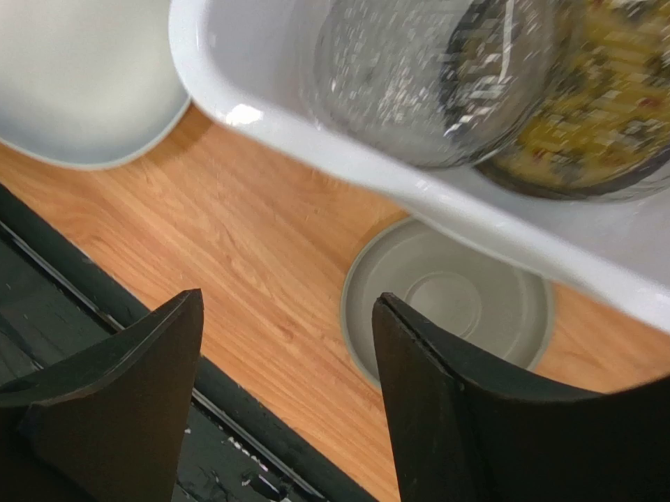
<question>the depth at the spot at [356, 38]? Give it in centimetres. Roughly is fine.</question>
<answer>About 30 centimeters.</answer>
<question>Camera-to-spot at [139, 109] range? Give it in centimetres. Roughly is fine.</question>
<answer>About 32 centimeters.</answer>
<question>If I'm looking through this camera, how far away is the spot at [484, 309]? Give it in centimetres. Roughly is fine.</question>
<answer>About 34 centimeters.</answer>
